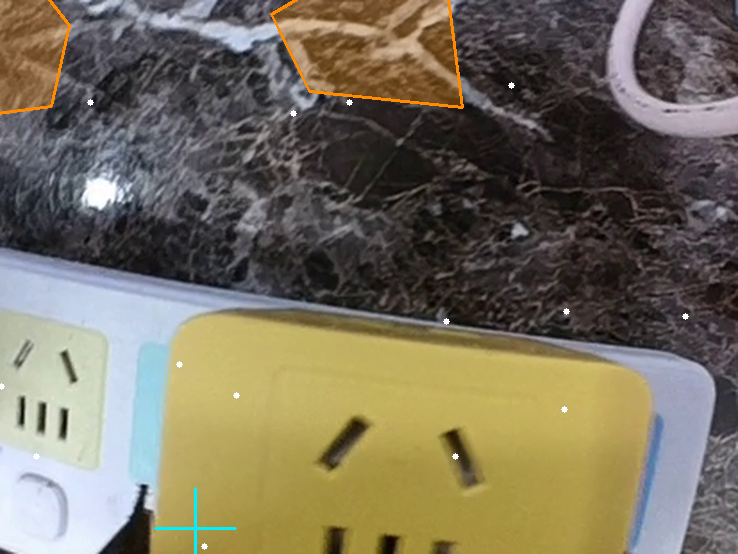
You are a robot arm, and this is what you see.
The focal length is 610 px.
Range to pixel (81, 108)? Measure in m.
Approximately 0.161 metres.
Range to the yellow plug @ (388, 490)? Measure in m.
Approximately 0.069 metres.
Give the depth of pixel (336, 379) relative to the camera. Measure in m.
Approximately 0.070 metres.
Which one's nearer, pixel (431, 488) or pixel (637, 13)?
Pixel (431, 488).
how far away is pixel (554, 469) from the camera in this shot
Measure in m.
Approximately 0.069 metres.
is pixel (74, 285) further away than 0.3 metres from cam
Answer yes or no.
No.
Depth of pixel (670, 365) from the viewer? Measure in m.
Approximately 0.129 metres.
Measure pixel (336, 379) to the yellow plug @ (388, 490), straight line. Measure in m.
Approximately 0.015 metres.
